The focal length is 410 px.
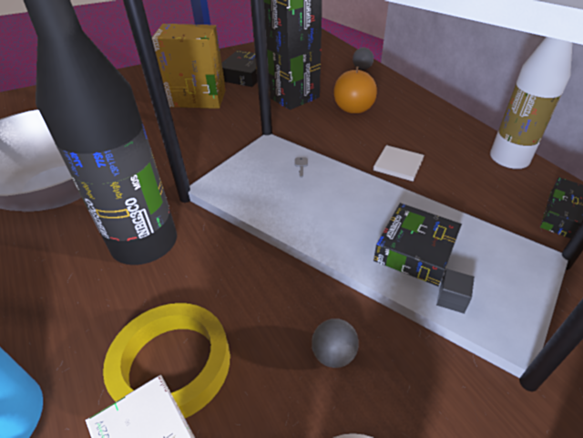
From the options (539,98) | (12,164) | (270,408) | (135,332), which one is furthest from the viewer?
(12,164)

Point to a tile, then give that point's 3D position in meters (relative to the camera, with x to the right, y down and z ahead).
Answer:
(399, 162), at (0.160, -0.083, 0.591)

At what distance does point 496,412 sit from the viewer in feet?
1.115

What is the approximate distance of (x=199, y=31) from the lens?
0.670 metres

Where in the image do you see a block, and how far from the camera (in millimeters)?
(455,291), 381 millimeters

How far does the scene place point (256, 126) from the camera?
682mm

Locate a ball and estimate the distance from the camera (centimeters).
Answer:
(334, 343), 35.1 centimeters

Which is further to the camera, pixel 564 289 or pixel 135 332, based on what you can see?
pixel 564 289

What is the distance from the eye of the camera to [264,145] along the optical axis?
0.615 metres

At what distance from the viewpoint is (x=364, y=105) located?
67.5 centimetres

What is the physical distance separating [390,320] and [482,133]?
0.412m

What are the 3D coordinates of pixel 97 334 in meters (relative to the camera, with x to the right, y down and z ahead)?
(-0.186, 0.111, 0.413)

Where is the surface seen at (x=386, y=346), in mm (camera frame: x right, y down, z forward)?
(93, 123, 389)

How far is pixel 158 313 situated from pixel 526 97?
52.0 centimetres

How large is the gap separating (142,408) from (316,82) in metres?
0.635

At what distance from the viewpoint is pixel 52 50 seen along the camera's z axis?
0.328 m

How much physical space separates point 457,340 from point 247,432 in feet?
0.690

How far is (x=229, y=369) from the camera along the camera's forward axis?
38.1cm

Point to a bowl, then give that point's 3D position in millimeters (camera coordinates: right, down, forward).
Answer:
(11, 166), at (-375, -71, 584)

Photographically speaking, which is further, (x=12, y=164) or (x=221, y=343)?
(x=12, y=164)

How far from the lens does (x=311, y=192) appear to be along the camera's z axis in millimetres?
535
